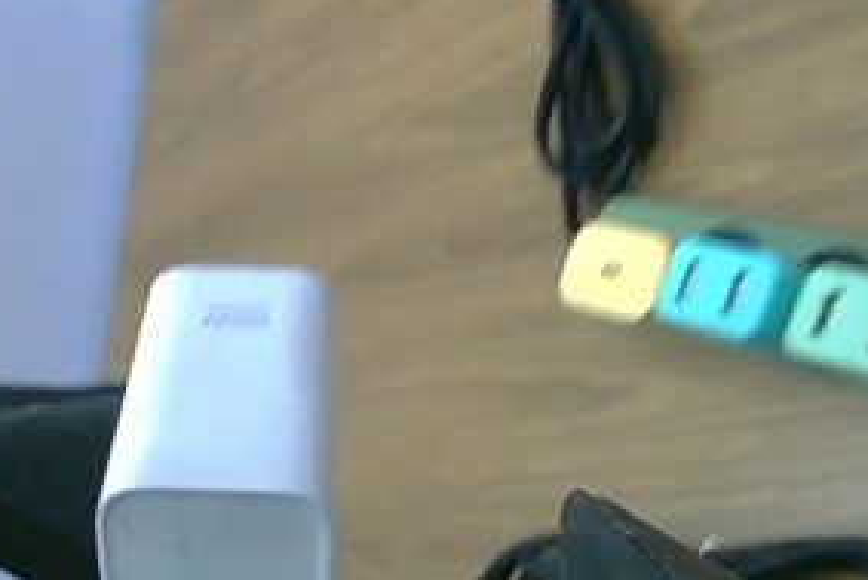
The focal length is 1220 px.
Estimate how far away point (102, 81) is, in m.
1.01
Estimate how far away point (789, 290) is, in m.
0.33
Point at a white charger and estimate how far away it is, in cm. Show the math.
Position in the image: (213, 523)
Opposite edges: (99, 509), (329, 509)
Apparent size = 329 − 99 = 230 px
Real size ≈ 3.1 cm
Depth = focal length × real size / apparent size = 1220 × 3.1 / 230 = 16.4 cm
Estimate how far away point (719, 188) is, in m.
0.45
